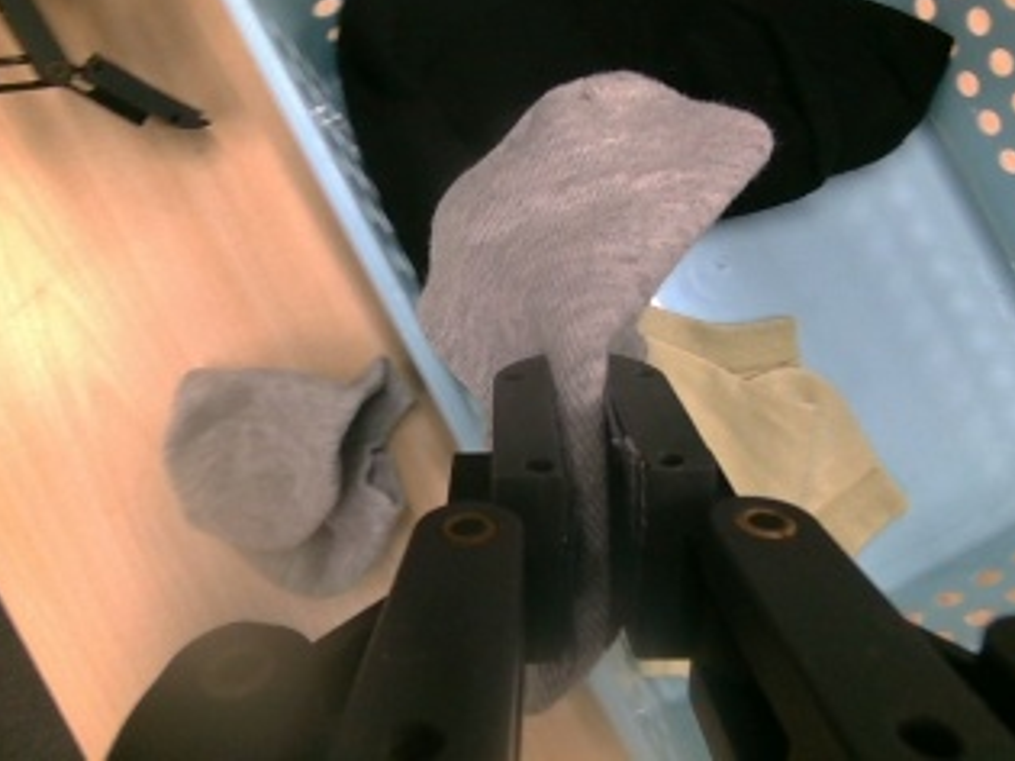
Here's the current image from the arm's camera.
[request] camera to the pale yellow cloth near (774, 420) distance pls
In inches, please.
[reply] 10
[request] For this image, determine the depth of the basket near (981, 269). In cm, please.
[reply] 26
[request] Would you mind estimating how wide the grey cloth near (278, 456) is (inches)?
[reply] 3
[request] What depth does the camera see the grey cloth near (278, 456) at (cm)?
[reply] 25
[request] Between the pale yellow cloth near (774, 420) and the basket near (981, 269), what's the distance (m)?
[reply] 0.10
